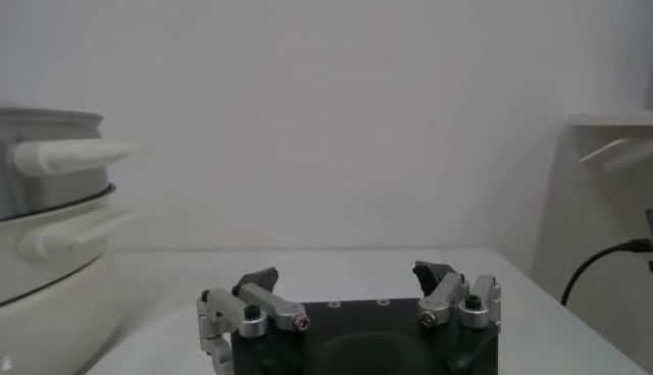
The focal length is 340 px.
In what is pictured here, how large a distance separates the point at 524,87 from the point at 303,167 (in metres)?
0.34

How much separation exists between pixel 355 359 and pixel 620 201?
51.0 centimetres

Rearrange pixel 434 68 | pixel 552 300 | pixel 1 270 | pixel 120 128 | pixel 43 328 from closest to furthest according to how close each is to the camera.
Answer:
1. pixel 1 270
2. pixel 43 328
3. pixel 552 300
4. pixel 434 68
5. pixel 120 128

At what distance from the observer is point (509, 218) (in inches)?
20.13

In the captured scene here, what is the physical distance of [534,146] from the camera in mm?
483

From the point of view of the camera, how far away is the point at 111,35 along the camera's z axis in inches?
19.59

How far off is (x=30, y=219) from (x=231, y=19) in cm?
37.1

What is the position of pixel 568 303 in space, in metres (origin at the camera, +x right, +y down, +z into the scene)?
(0.372, 0.170, 0.517)

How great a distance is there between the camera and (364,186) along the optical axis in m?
0.52

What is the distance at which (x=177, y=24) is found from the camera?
1.591 feet

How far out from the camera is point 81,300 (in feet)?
0.92

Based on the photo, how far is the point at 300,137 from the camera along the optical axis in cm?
50.9

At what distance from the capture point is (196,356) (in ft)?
0.95

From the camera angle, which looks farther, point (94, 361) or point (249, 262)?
point (249, 262)

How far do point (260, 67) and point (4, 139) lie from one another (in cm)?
32.8

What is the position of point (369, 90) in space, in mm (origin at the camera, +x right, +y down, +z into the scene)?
(58, -149, 483)

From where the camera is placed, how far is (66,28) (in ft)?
1.65

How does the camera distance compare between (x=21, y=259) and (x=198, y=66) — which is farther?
(x=198, y=66)

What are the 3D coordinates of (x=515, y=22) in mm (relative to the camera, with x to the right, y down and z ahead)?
(250, -229, 445)

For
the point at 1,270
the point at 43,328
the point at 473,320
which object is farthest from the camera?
the point at 43,328

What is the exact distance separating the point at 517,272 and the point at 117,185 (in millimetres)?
622

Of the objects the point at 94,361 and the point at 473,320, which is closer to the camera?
the point at 473,320

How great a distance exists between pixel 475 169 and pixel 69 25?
0.65 metres
